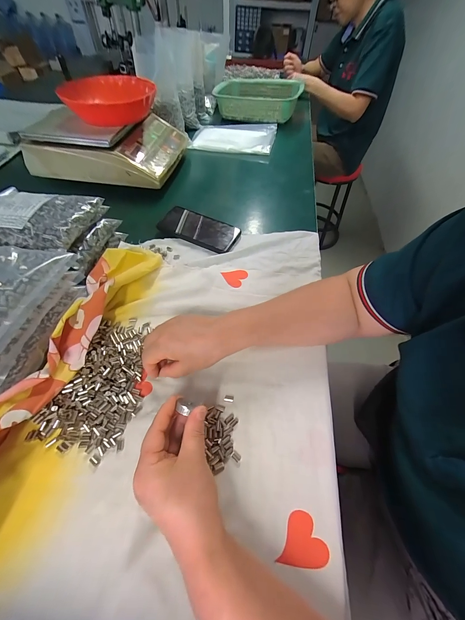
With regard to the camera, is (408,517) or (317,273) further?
(317,273)

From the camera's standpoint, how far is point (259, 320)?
309mm

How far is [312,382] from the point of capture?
329mm

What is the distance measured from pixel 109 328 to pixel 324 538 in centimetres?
36.4

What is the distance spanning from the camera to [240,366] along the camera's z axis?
1.136 ft

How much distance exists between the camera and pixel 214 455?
0.280 meters

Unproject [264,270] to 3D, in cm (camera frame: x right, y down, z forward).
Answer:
(5.8, -7.1, 45.4)

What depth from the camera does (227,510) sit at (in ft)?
0.826

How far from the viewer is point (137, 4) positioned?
0.989 meters

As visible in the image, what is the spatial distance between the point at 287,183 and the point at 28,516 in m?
0.758

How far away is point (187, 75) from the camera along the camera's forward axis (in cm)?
78.9

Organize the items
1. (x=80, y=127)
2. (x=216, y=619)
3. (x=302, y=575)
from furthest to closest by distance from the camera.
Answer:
1. (x=80, y=127)
2. (x=302, y=575)
3. (x=216, y=619)

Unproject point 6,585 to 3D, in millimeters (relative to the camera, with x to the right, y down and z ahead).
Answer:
(-197, 241, 218)

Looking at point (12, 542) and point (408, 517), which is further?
point (408, 517)

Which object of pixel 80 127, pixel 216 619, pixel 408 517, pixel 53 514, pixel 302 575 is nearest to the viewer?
pixel 216 619

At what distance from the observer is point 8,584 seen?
21.8 centimetres

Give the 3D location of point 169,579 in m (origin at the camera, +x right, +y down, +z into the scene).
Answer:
(-0.055, 0.236, 0.218)

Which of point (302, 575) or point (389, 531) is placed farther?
point (389, 531)

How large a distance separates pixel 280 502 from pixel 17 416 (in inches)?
11.31

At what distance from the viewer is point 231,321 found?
30.7 centimetres

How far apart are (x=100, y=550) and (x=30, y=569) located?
5.9cm

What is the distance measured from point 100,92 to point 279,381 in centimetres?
80.9

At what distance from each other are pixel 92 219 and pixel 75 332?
20.7 centimetres
